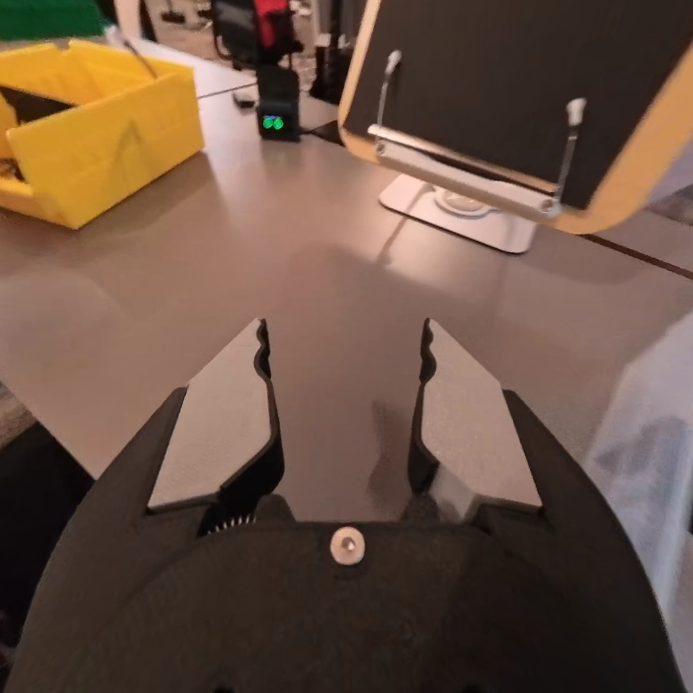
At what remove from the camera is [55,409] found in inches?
8.79

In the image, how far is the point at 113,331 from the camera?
269mm

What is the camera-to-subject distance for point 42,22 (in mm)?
761

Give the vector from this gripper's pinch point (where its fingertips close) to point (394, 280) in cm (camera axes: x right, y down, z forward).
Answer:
(5.7, -6.3, 19.2)

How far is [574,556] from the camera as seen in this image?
0.052m

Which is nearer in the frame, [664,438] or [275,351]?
[664,438]

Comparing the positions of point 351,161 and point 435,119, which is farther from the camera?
point 351,161

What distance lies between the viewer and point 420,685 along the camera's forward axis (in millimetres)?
37

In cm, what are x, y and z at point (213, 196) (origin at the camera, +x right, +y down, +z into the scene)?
(-18.9, -21.5, 41.5)

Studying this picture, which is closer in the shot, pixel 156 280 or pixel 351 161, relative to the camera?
pixel 156 280

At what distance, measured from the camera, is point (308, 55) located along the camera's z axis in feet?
10.952

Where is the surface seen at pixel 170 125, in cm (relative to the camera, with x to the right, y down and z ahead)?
(-25.0, -31.5, 41.4)

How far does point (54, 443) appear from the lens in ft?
1.143

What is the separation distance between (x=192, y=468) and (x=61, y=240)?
16.67 inches

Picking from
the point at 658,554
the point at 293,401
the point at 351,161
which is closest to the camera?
the point at 658,554

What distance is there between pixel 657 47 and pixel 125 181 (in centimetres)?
57.0

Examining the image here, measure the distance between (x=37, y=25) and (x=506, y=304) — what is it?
52.49 inches

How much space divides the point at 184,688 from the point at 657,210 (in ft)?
11.048

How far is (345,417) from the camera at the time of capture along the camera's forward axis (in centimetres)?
24.0

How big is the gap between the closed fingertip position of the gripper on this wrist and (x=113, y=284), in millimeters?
289

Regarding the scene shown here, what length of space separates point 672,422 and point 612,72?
12.26 inches

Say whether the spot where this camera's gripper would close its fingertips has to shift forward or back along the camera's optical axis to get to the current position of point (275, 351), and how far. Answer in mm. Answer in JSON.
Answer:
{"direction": "forward", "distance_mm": 120}

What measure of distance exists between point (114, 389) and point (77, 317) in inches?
3.88

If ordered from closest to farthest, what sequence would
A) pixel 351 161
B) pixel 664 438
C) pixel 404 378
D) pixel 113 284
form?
pixel 664 438
pixel 404 378
pixel 113 284
pixel 351 161

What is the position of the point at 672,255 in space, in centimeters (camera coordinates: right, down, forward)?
(47.9, -13.4, 42.8)

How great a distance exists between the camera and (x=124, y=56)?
0.430 m

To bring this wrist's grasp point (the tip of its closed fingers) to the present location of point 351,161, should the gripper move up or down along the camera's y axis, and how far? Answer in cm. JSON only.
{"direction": "up", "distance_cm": 31.5}
